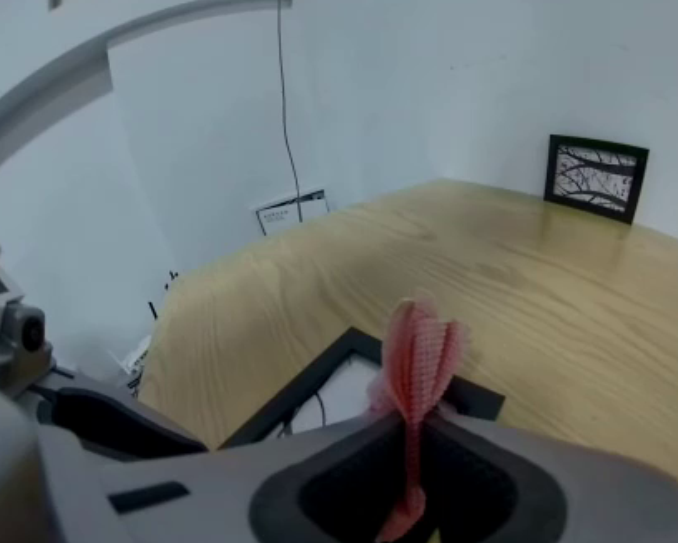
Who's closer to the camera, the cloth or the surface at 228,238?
The cloth
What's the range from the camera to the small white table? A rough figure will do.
Not visible
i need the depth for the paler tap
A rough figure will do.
Not visible
